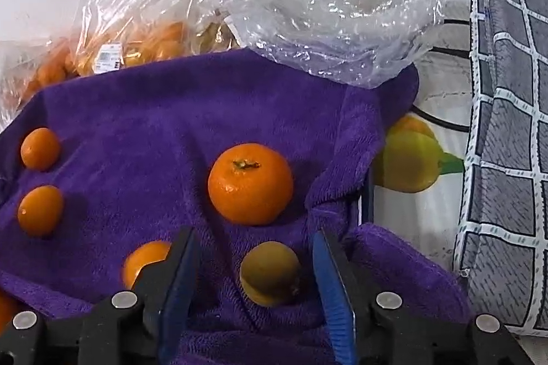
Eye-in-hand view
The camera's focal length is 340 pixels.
Q: Is the list [the bagged fruit located at x=140, y=49, the yellow-brown fruit located at x=269, y=273] already sorted by image x from largest to smallest, with x growing rightward?
(a) no
(b) yes
A: (a)
Q: A vertical partition drawn in the image halfway between the yellow-brown fruit located at x=269, y=273 and the bagged fruit located at x=140, y=49 splits the picture in two. Which part holds the bagged fruit located at x=140, y=49: left or right?
(a) left
(b) right
A: (a)
Q: Pulled directly away from the camera, would the yellow-brown fruit located at x=269, y=273 lead the way ahead of the bagged fruit located at x=140, y=49?
(a) yes
(b) no
A: (b)
